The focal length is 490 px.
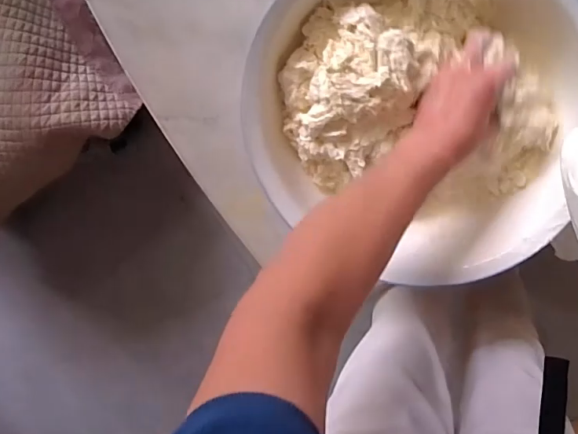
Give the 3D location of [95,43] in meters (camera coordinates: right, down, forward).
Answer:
(-0.461, -0.358, 0.973)

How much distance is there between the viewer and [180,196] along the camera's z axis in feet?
3.712

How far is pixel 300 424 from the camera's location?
0.787ft

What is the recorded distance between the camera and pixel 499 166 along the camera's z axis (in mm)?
514

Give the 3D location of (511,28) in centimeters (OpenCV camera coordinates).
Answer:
(23.0, -20.6, 45.2)

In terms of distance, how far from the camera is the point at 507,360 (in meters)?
0.634

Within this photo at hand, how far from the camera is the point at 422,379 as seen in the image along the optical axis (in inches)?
22.10

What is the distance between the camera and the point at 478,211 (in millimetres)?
535

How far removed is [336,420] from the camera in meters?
0.529

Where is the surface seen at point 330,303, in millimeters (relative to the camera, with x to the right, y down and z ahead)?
(27, 59, 329)

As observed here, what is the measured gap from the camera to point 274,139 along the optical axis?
518mm

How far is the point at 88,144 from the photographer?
1037mm
